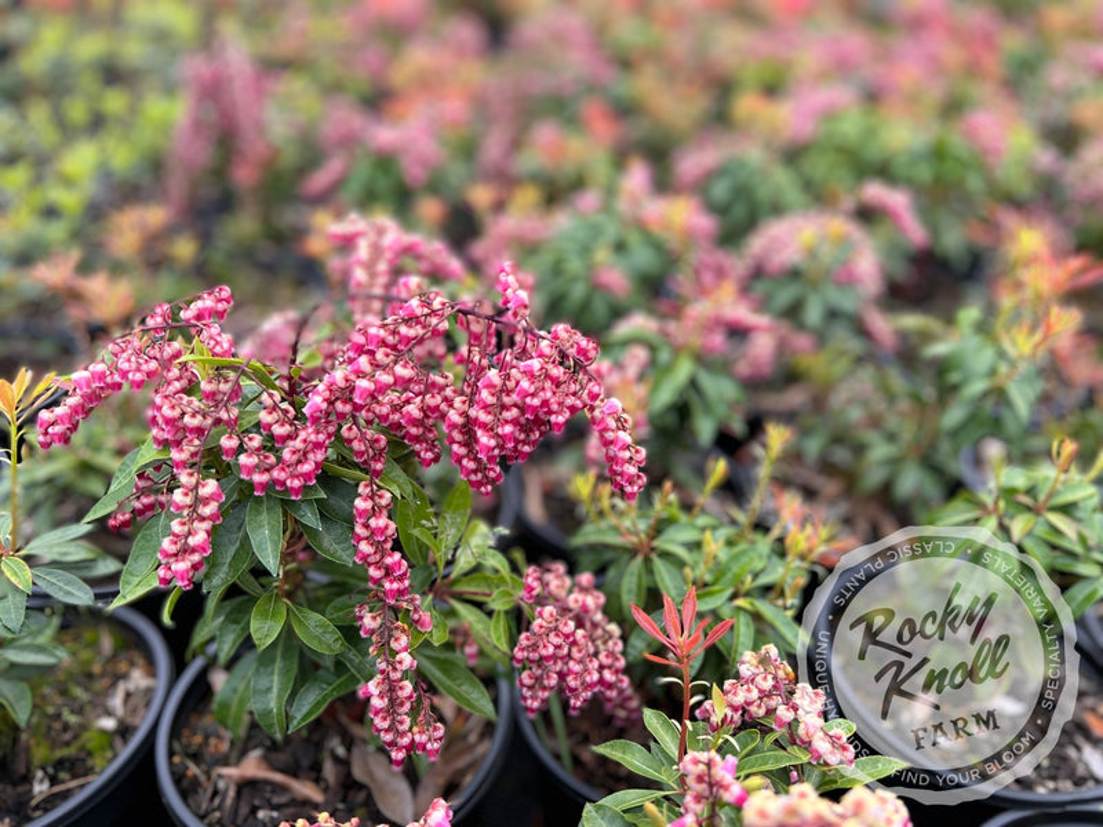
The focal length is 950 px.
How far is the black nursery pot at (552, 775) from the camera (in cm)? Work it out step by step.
Opposite edges: (513, 692), (600, 799)
Physical span ≈ 7.6 cm
Span in pixels = √((600 − 513)² + (799 − 692)²) = 138 px
Depth = focal length × physical span / span in pixels = 950 × 7.6 / 138 = 52.3 cm
